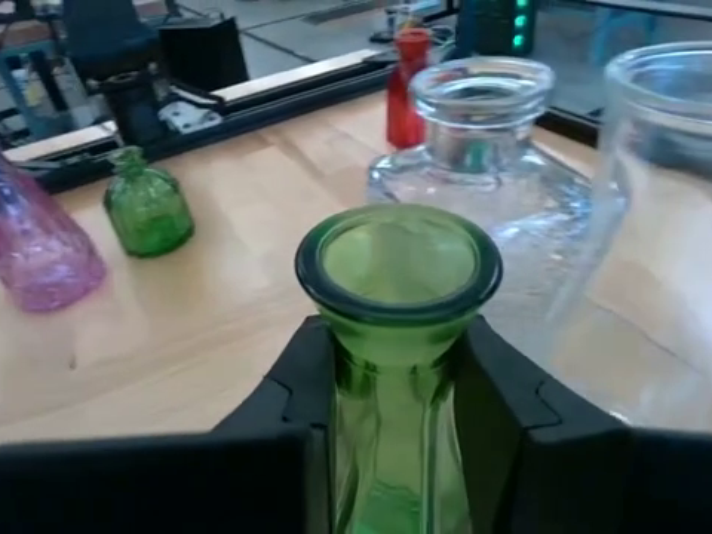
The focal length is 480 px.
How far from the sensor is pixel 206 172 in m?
0.52

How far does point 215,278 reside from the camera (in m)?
0.37

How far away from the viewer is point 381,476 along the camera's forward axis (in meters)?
0.09

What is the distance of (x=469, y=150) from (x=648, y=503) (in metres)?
0.12

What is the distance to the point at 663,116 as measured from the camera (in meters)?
0.10

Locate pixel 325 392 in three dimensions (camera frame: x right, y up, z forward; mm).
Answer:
(-5, -19, 72)

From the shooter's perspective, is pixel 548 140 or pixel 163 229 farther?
pixel 548 140

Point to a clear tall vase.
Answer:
[687, 193]

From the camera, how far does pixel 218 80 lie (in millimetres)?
2602

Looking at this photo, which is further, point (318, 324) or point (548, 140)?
point (548, 140)

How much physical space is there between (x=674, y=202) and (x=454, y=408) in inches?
3.00

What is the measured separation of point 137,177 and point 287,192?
0.14 metres

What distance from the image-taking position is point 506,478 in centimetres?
6.7

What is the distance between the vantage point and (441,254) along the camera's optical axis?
0.09 metres

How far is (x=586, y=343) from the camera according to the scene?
226 mm

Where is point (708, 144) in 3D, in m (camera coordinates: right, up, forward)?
(0.069, 0.024, 0.095)

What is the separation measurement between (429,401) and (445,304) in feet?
0.07

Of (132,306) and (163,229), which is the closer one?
(132,306)
